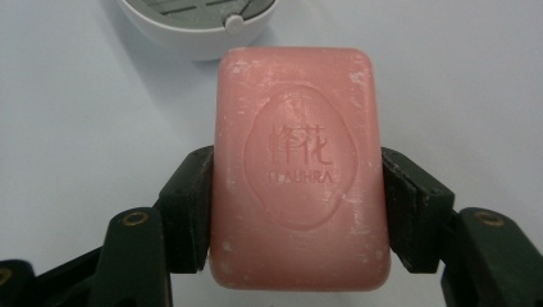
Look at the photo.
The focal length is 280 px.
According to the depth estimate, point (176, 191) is 2.6 inches from the camera.
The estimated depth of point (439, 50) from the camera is 7.2 inches.
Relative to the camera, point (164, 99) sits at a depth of 6.9 inches.
